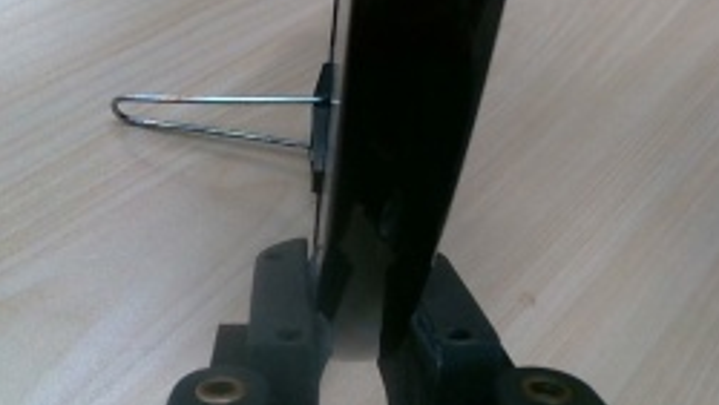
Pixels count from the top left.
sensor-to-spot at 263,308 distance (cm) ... 8.5
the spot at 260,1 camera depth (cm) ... 25.8
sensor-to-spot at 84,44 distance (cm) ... 22.1
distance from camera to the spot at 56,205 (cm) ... 18.7
